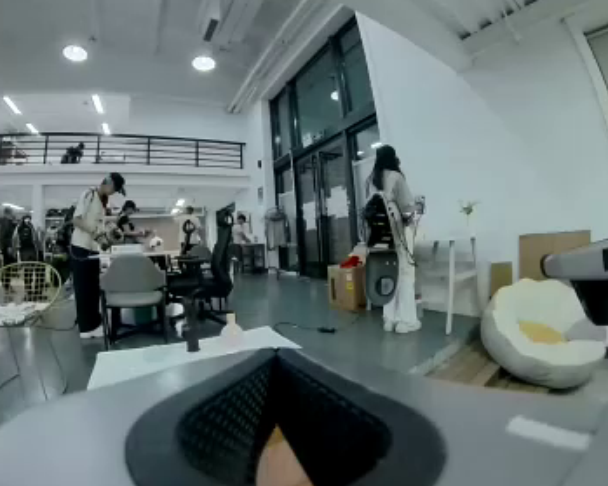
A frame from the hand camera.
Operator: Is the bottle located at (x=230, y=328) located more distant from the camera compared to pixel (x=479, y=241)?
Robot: No
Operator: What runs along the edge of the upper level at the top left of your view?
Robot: A black metal railing
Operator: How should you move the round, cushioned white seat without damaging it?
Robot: Support it from underneath with a wide, gentle hold rather than pinching or dragging its soft covering.
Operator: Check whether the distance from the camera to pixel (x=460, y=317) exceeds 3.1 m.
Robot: No
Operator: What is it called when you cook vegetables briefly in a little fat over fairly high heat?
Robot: Sautéing
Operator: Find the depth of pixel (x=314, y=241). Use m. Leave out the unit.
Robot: 5.13
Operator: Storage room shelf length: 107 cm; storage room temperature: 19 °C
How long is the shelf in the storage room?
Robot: The storage room shelf is 107 cm long.
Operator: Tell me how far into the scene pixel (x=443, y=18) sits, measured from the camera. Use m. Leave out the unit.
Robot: 1.77
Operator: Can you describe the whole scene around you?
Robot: This is a bright, high-ceilinged indoor workspace with white walls, tall dark-framed windows and a railed upper level. Several people are standing or working around the room, with tables and chairs on the left. The floor is grey, and some boxes and seats are on the right.
